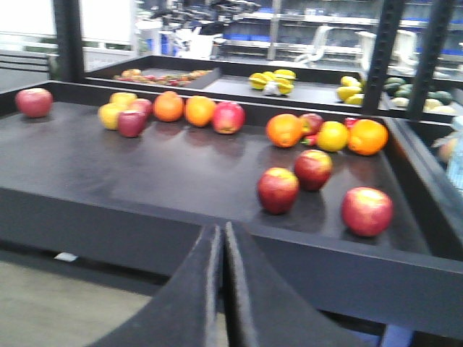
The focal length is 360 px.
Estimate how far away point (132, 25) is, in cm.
186.9
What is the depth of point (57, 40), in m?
1.25
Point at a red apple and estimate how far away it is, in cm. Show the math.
Location: (367, 207)
Endpoints: (367, 187), (367, 236)
Apparent size = 236 - 187 = 49 px
Physical size ≈ 8.0 cm
Depth = focal length × physical size / apparent size = 360 × 8.0 / 49 = 58.8 cm
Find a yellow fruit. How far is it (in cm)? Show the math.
Location: (333, 134)
Endpoints: (319, 130), (347, 143)
Apparent size = √((347 - 319)² + (143 - 130)²) = 31 px
Physical size ≈ 7.8 cm
Depth = focal length × physical size / apparent size = 360 × 7.8 / 31 = 90.6 cm
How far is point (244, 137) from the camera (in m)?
1.05
